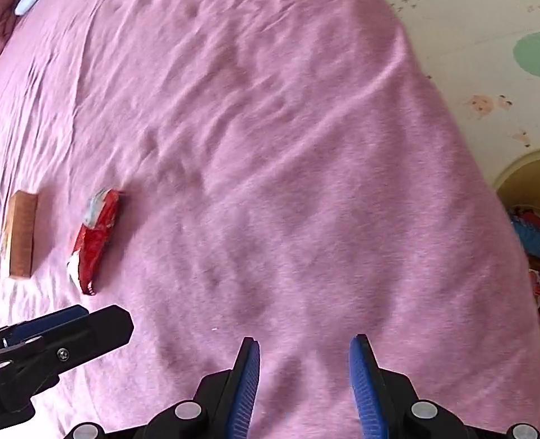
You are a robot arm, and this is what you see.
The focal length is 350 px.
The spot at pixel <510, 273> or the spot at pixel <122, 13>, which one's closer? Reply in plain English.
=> I'd say the spot at pixel <510, 273>.
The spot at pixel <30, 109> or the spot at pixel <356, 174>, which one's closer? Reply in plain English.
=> I'd say the spot at pixel <356, 174>.
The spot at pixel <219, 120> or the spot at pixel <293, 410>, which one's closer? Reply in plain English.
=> I'd say the spot at pixel <293, 410>.
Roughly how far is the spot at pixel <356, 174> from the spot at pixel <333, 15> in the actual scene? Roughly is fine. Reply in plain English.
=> They're about 16 centimeters apart.
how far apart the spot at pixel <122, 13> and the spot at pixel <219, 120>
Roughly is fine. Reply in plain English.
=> 34 centimeters
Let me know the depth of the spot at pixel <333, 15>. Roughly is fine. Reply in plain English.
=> Roughly 26 centimeters from the viewpoint.
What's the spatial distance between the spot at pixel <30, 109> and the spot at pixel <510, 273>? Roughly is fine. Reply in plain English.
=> Roughly 75 centimeters in a straight line.
